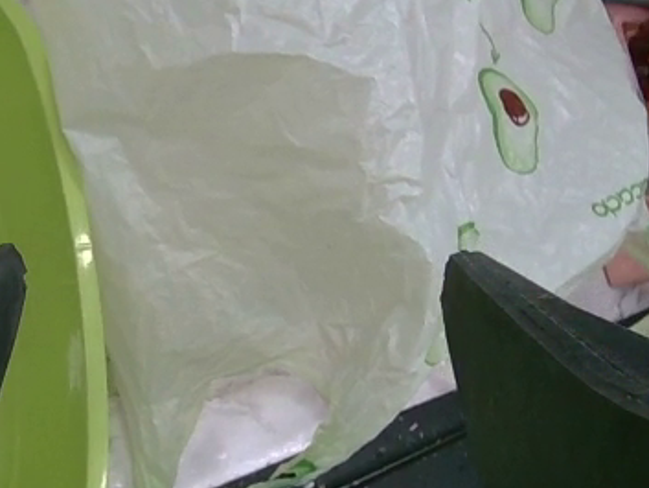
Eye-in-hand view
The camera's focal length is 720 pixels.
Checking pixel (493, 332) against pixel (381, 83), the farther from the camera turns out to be pixel (381, 83).
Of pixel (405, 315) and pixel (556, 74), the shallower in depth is pixel (405, 315).
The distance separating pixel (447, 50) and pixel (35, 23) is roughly 172 mm.
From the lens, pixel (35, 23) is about 285 mm away.
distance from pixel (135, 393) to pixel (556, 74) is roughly 287 mm
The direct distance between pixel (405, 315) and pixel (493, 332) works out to 153 mm.
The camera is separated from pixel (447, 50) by 296 mm.
